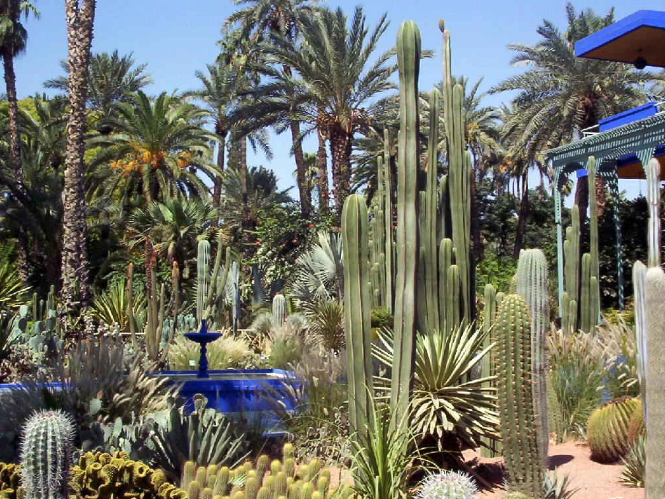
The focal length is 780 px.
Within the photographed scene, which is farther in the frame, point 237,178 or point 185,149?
point 237,178

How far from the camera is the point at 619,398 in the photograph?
7419mm

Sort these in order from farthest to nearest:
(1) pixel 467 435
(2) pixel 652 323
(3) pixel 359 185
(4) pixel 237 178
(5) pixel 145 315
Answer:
(4) pixel 237 178
(3) pixel 359 185
(5) pixel 145 315
(1) pixel 467 435
(2) pixel 652 323

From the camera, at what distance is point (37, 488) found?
4853 mm

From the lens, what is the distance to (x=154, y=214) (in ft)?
85.4

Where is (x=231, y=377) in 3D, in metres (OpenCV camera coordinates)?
(-1.45, 1.85, 11.33)

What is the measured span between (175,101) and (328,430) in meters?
27.2

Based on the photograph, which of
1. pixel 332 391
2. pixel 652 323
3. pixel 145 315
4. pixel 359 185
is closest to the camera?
pixel 652 323

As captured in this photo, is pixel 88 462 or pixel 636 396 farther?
pixel 636 396

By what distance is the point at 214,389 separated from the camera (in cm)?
922

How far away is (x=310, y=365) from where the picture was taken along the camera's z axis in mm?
8885

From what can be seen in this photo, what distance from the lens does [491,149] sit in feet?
112

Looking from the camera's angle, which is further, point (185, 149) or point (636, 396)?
point (185, 149)

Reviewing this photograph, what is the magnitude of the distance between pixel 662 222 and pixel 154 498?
1419 cm

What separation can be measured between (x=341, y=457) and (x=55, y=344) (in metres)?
6.06

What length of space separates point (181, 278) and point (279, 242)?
11.6 ft

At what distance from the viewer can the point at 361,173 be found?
29.2m

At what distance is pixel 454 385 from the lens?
6817 millimetres

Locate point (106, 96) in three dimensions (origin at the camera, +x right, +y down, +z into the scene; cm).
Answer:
(-1033, -702, 3602)

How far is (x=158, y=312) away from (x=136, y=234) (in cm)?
1405

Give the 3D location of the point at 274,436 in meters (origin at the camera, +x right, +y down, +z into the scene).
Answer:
(-0.59, 1.89, 7.93)

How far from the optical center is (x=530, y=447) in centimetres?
548

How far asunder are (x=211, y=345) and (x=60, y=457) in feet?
32.9
